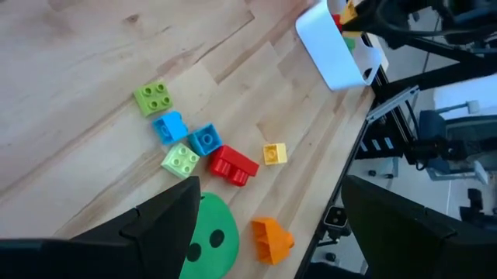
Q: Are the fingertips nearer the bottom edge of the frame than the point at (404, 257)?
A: No
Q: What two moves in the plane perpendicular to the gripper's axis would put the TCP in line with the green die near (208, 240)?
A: Left 5.1 cm / down 11.8 cm
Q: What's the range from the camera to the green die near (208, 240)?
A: 24.3 cm
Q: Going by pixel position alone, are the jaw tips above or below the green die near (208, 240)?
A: Above
